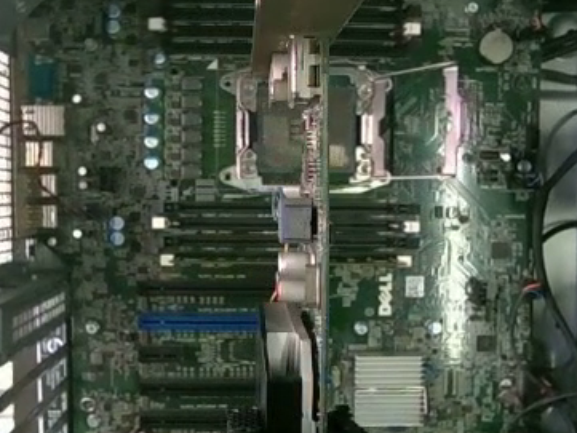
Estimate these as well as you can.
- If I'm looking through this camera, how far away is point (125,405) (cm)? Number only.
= 38.3
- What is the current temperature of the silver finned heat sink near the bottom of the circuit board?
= The temperature of the heat sink cannot be determined from the photo.
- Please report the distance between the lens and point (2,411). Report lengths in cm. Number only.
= 27.5
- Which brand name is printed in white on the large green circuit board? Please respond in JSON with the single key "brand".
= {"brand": "DELL"}
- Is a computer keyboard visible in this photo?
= No, none is visible.
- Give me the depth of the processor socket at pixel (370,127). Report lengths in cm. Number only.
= 37.8
